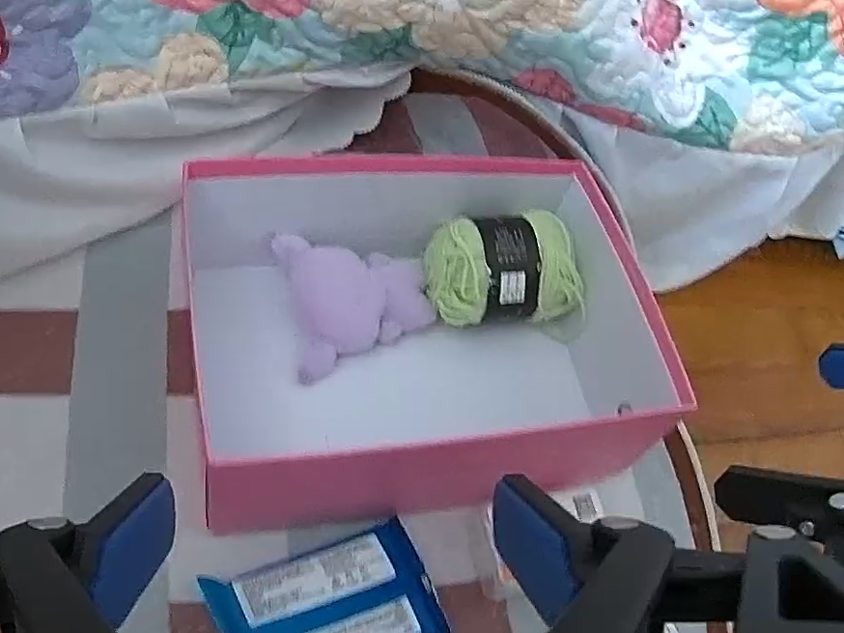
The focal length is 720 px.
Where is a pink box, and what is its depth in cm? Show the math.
Position in the image: (451, 414)
Endpoints: (195, 348), (659, 311)
Size in the image = sqrt((659 - 195)^2 + (348 - 311)^2) = 465 px
Physical size: about 30.9 cm
Distance = focal length * physical size / size in the image = 720 * 30.9 / 465 = 47.8 cm
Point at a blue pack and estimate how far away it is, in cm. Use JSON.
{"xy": [295, 623], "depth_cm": 36.9}
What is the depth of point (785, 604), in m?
0.077
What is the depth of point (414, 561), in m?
0.405
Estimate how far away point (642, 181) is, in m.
0.519
